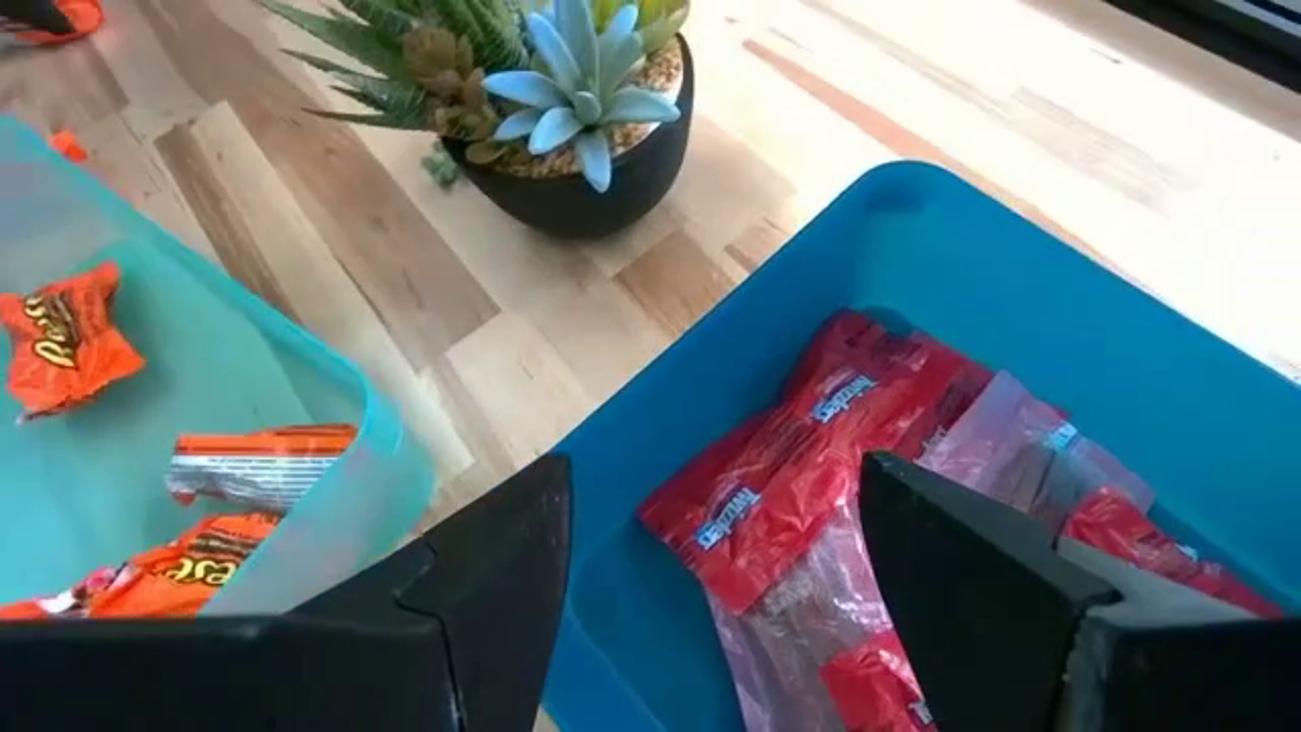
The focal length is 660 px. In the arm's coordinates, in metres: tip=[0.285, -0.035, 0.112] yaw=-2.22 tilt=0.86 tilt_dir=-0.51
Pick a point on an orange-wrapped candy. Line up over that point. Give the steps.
Orange-wrapped candy: pixel (74, 354)
Going straight down, the gripper lands at: (753, 587)
Gap right in the picture ≈ -0.278 m
Gap up in the picture ≈ 0.097 m
Picture right, in the arm's axes = (cos(yaw), sin(yaw)) = (cos(-2.22), sin(-2.22)) = (-0.605, -0.797)
Picture up, in the arm's axes = (-sin(yaw), cos(yaw)) = (0.797, -0.605)
Move = gap right × picture right + gap up × picture up = -0.278 × (-0.605, -0.797) + 0.097 × (0.797, -0.605) = (0.245, 0.163) m
Goal = tip + move = (0.285, -0.035) + (0.245, 0.163) = (0.530, 0.128) m
Distance to move = √(0.245² + 0.163²) = 0.294 m
Lined up before moving (within 0.02 m)? 0.294 ≥ 0.02, so no
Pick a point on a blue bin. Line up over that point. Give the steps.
Blue bin: pixel (915, 251)
Going straight down, the gripper lands at: (753, 587)
Gap right in the picture ≈ 0.061 m
Gap up in the picture ≈ 0.104 m
Picture right, in the arm's axes = (cos(yaw), sin(yaw)) = (cos(-2.22), sin(-2.22)) = (-0.605, -0.797)
Picture up, in the arm's axes = (-sin(yaw), cos(yaw)) = (0.797, -0.605)
Move = gap right × picture right + gap up × picture up = 0.061 × (-0.605, -0.797) + 0.104 × (0.797, -0.605) = (0.046, -0.112) m
Goal = tip + move = (0.285, -0.035) + (0.046, -0.112) = (0.331, -0.147) m
Distance to move = √(0.046² + (-0.112)²) = 0.121 m
Lined up before moving (within 0.02 m)? 0.121 ≥ 0.02, so no
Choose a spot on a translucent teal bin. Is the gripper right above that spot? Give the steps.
Translucent teal bin: pixel (240, 375)
Going straight down, the gripper lands at: (753, 587)
Gap right in the picture ≈ -0.213 m
Gap up in the picture ≈ 0.092 m
Picture right, in the arm's axes = (cos(yaw), sin(yaw)) = (cos(-2.22), sin(-2.22)) = (-0.605, -0.797)
Picture up, in the arm's axes = (-sin(yaw), cos(yaw)) = (0.797, -0.605)
Move = gap right × picture right + gap up × picture up = -0.213 × (-0.605, -0.797) + 0.092 × (0.797, -0.605) = (0.202, 0.114) m
Goal = tip + move = (0.285, -0.035) + (0.202, 0.114) = (0.487, 0.079) m
Distance to move = √(0.202² + 0.114²) = 0.232 m
Lined up (within 0.02 m)? 0.232 ≥ 0.02, so no
